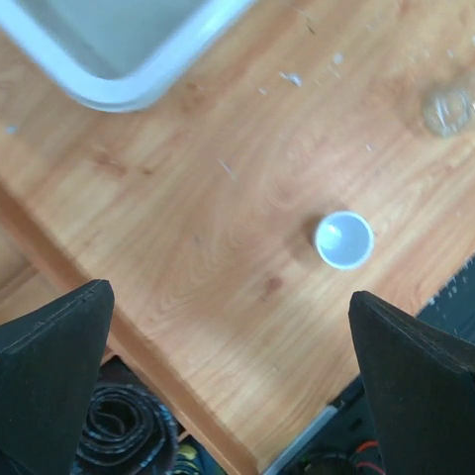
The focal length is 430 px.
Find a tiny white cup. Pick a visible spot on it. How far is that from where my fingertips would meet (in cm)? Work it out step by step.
Where the fingertips would meet: at (229, 295), depth ≈ 14.9 cm
Tiny white cup: at (344, 237), depth ≈ 34.4 cm
Forward = object depth − fingertip depth = 34.4 − 14.9 = 19.5 cm
Right of the fingertips ≈ 9.2 cm
Down from the fingertips ≈ -2.2 cm
Total distance = √(forward² + right² + down²) = √(19.5² + 9.2² + (-2.2)²) = 21.7 cm
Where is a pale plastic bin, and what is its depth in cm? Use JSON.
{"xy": [114, 48], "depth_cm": 33.5}
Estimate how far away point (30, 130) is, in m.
0.337
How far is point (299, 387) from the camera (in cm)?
37.9
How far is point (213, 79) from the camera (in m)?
0.349
